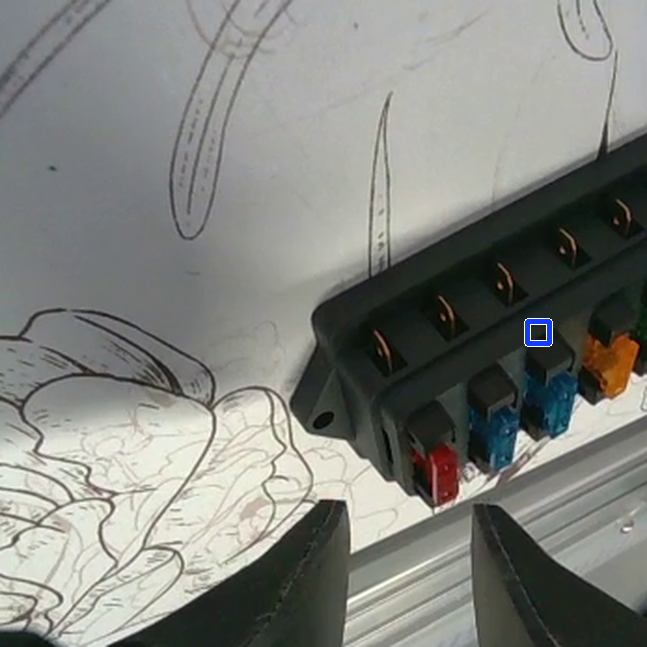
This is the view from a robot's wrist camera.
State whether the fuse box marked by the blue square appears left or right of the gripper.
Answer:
right
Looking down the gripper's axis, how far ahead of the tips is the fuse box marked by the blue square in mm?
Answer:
29 millimetres
